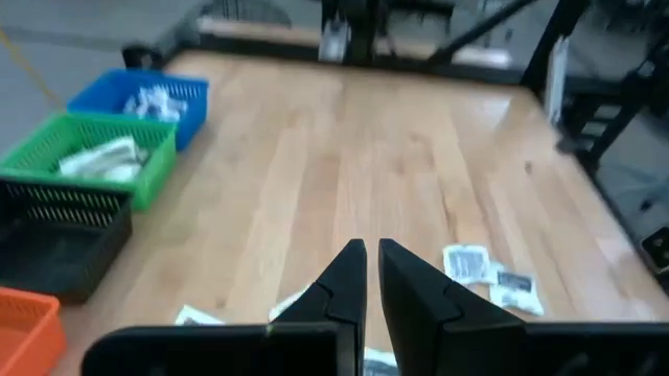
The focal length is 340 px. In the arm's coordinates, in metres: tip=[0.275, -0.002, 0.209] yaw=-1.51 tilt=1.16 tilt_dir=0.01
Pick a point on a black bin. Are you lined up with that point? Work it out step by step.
Black bin: pixel (66, 222)
Where the gripper would land, going straight down: below the picture
Offset right in the picture ≈ -0.283 m
Offset up in the picture ≈ 0.173 m
Picture right, in the arm's axes = (cos(yaw), sin(yaw)) = (cos(-1.51), sin(-1.51)) = (0.061, -0.998)
Picture up, in the arm's axes = (-sin(yaw), cos(yaw)) = (0.998, 0.061)
Move = offset right × picture right + offset up × picture up = -0.283 × (0.061, -0.998) + 0.173 × (0.998, 0.061) = (0.155, 0.293) m
New position = tip + move = (0.275, -0.002) + (0.155, 0.293) = (0.430, 0.291) m
Distance to move = √(0.155² + 0.293²) = 0.331 m
Lined up (within 0.02 m)? 0.331 ≥ 0.02, so no
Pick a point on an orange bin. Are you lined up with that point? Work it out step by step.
Orange bin: pixel (33, 349)
Where the gripper would land, going straight down: below the picture
Offset right in the picture ≈ -0.211 m
Offset up in the picture ≈ 0.031 m
Picture right, in the arm's axes = (cos(yaw), sin(yaw)) = (cos(-1.51), sin(-1.51)) = (0.061, -0.998)
Picture up, in the arm's axes = (-sin(yaw), cos(yaw)) = (0.998, 0.061)
Move = offset right × picture right + offset up × picture up = -0.211 × (0.061, -0.998) + 0.031 × (0.998, 0.061) = (0.018, 0.212) m
New position = tip + move = (0.275, -0.002) + (0.018, 0.212) = (0.293, 0.210) m
Distance to move = √(0.018² + 0.212²) = 0.213 m
Lined up (within 0.02 m)? 0.213 ≥ 0.02, so no
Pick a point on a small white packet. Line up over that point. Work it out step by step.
Small white packet: pixel (465, 256)
Where the gripper would land, going straight down: below the picture
Offset right in the picture ≈ 0.154 m
Offset up in the picture ≈ 0.157 m
Picture right, in the arm's axes = (cos(yaw), sin(yaw)) = (cos(-1.51), sin(-1.51)) = (0.061, -0.998)
Picture up, in the arm's axes = (-sin(yaw), cos(yaw)) = (0.998, 0.061)
Move = offset right × picture right + offset up × picture up = 0.154 × (0.061, -0.998) + 0.157 × (0.998, 0.061) = (0.166, -0.144) m
New position = tip + move = (0.275, -0.002) + (0.166, -0.144) = (0.441, -0.146) m
Distance to move = √(0.166² + (-0.144)²) = 0.220 m
Lined up before the move (within 0.02 m)? 0.220 ≥ 0.02, so no
